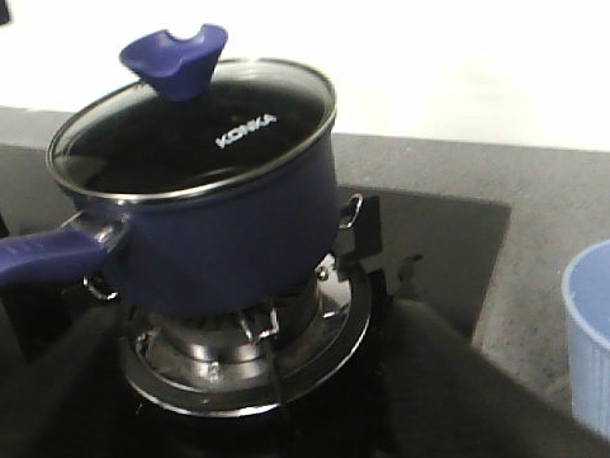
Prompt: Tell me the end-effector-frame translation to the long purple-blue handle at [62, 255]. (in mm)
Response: left: 86 mm, then down: 57 mm, then forward: 148 mm

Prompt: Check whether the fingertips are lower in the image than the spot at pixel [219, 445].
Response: nope

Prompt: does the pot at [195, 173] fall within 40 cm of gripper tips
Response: yep

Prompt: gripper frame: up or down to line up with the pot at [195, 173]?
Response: down

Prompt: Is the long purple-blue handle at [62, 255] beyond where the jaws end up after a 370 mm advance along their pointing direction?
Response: nope

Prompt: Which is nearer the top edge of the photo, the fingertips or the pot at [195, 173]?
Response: the pot at [195, 173]

